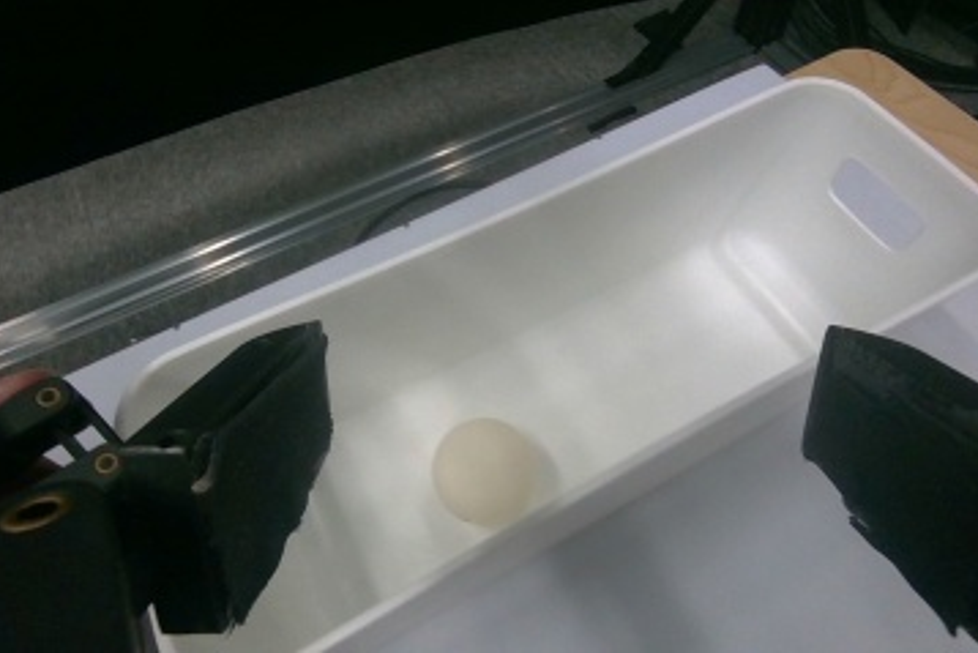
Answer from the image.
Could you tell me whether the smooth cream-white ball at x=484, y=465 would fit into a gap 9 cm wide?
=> yes
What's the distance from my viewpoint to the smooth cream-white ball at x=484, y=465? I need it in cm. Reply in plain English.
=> The camera is separated from the smooth cream-white ball at x=484, y=465 by 25.5 cm.
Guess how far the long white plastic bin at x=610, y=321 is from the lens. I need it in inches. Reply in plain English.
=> The long white plastic bin at x=610, y=321 is at a depth of 11.2 in.
